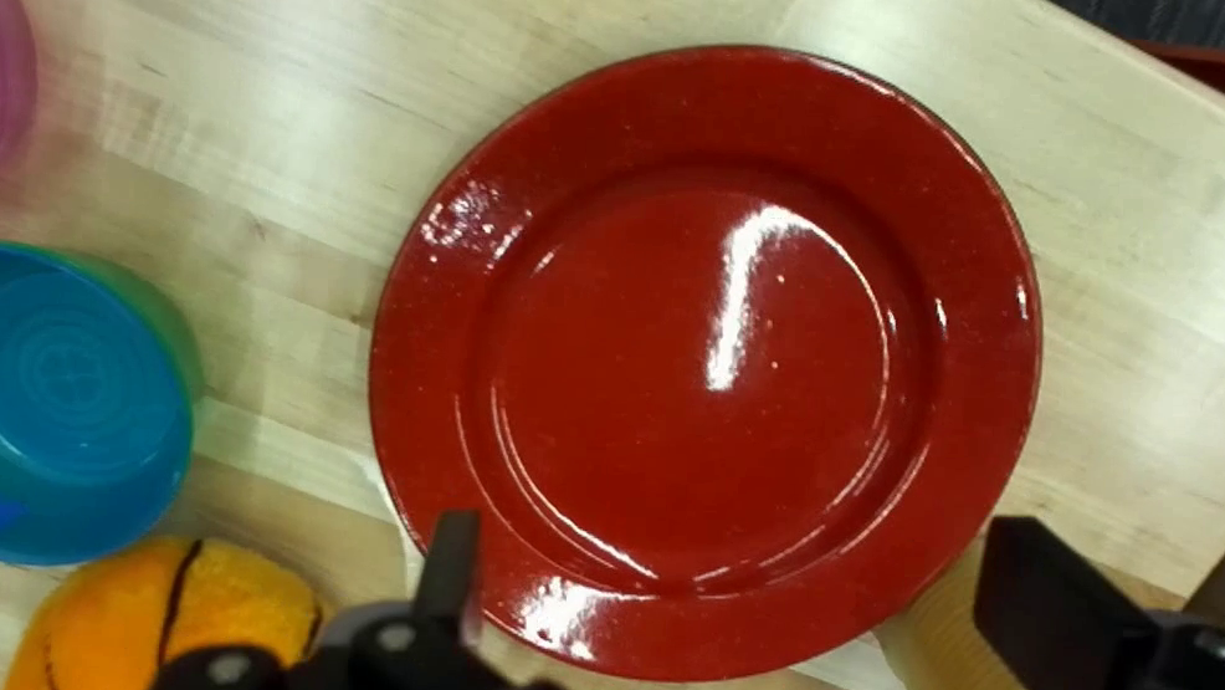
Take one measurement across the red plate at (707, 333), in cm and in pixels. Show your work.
Physical size ≈ 25.4 cm
Opposite edges: (497, 132), (918, 589)
Size in pixels = √((918 − 497)² + (589 − 132)²) = 621 px
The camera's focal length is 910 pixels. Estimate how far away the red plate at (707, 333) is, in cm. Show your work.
Distance = focal length × physical size ÷ size in pixels = 910 × 25.4 ÷ 621 = 37.2 cm
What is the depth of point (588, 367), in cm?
37.0
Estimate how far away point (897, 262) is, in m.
0.355
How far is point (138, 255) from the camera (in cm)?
35.4
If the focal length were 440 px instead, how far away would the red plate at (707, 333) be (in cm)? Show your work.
Distance = focal length × physical size ÷ size in pixels = 440 × 25.4 ÷ 621 = 18.0 cm
